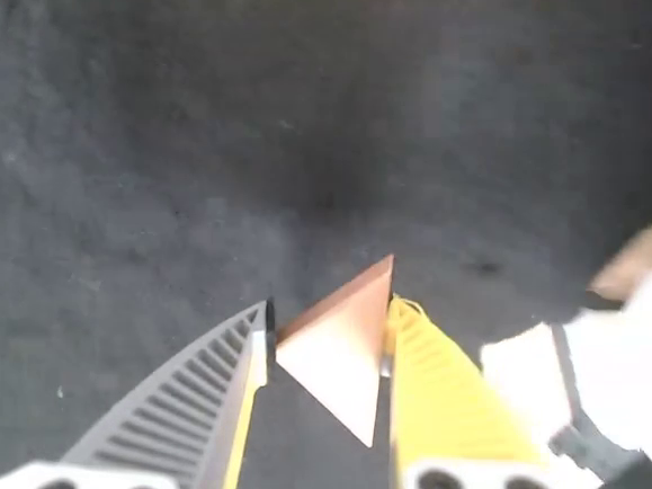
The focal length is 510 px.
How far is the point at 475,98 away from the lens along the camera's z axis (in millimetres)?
140

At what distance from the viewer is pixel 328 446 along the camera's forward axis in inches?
7.62

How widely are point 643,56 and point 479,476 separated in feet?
0.404

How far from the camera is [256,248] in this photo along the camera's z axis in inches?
6.01

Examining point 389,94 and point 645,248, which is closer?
point 389,94

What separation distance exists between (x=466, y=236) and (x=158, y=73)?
99mm

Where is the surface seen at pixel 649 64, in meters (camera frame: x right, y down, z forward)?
(0.087, -0.048, 0.141)

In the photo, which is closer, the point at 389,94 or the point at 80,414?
the point at 389,94

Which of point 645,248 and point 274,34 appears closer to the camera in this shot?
point 274,34

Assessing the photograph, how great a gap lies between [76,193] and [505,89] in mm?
120

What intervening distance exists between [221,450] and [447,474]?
0.125 feet

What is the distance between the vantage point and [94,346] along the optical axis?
0.163 meters

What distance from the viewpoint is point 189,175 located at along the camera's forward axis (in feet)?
0.459

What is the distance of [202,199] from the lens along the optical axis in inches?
5.65

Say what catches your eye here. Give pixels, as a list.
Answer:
- orange triangle (337,364)

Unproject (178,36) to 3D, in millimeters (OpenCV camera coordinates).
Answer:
(-36, -51, 123)

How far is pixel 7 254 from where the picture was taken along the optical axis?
145mm

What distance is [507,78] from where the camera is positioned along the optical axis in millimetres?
138
